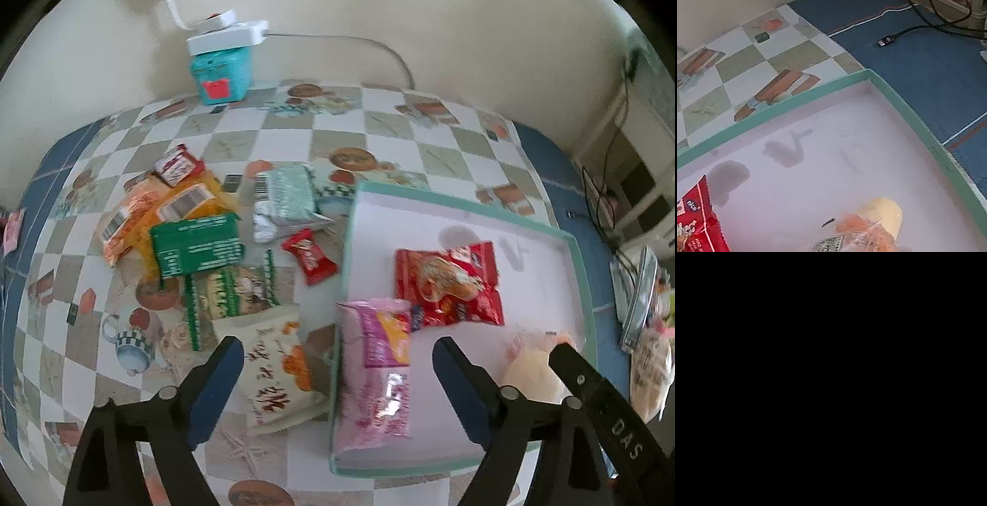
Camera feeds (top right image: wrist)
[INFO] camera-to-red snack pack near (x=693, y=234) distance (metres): 0.156
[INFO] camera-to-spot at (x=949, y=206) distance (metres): 0.187
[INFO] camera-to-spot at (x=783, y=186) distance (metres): 0.219
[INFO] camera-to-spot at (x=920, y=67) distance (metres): 0.298
